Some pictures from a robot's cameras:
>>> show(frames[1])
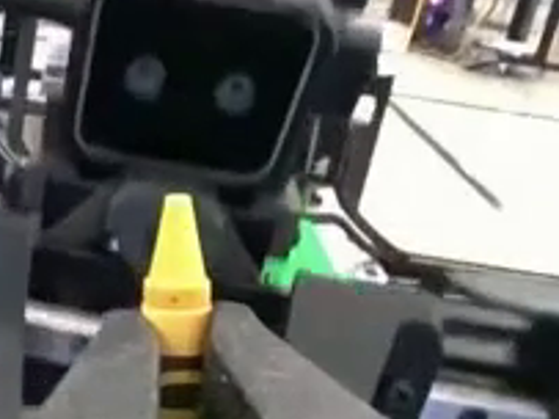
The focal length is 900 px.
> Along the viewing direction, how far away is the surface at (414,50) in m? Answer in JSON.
{"estimate_m": 5.060}
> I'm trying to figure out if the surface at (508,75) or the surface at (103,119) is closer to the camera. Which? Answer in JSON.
{"estimate": "surface at (103,119)"}
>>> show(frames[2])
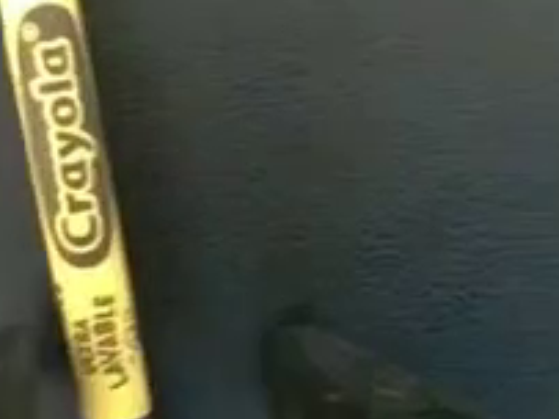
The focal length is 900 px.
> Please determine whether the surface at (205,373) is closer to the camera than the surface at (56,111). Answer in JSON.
{"estimate": false}
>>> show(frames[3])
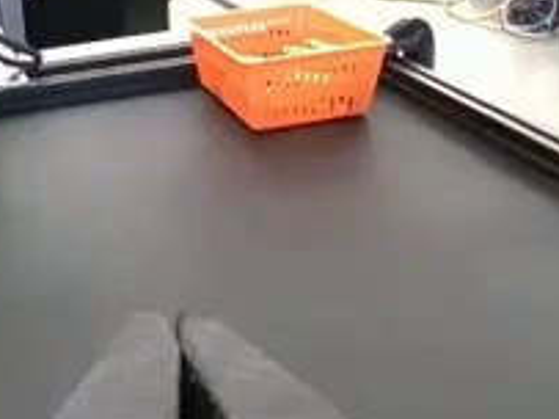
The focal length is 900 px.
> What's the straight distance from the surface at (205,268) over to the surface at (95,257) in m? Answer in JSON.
{"estimate_m": 0.062}
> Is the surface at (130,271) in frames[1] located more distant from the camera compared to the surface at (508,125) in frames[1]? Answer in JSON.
{"estimate": false}
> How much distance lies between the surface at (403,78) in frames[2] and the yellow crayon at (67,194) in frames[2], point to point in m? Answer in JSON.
{"estimate_m": 0.039}
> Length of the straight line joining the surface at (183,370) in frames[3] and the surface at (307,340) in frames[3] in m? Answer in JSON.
{"estimate_m": 0.321}
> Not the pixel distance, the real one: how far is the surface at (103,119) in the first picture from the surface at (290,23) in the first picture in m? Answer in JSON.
{"estimate_m": 0.041}
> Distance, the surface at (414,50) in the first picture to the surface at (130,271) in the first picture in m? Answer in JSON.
{"estimate_m": 5.013}
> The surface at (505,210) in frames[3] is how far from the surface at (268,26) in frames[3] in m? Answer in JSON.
{"estimate_m": 0.308}
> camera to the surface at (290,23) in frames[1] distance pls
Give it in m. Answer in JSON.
{"estimate_m": 0.172}
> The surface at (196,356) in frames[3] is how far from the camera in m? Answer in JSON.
{"estimate_m": 0.094}
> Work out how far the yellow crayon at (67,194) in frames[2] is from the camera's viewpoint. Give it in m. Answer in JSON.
{"estimate_m": 0.092}
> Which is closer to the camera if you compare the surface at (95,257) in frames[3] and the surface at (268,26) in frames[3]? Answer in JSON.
{"estimate": "surface at (95,257) in frames[3]"}
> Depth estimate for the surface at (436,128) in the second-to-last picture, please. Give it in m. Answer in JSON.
{"estimate_m": 0.104}
